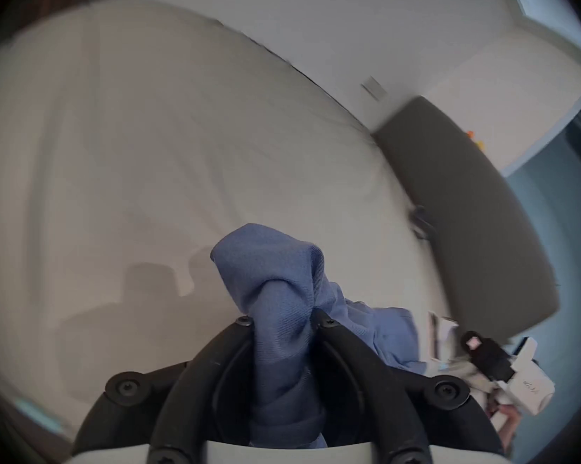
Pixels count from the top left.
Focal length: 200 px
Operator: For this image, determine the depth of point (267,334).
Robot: 86 millimetres
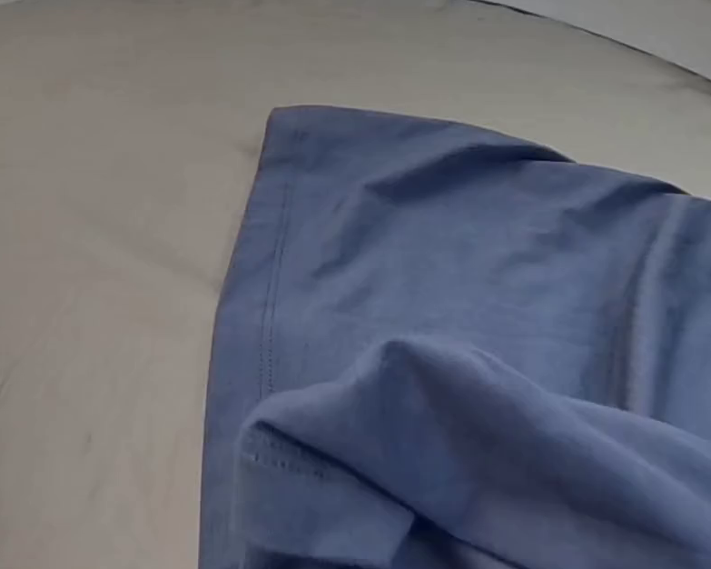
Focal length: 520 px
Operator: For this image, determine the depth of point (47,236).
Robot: 217 millimetres
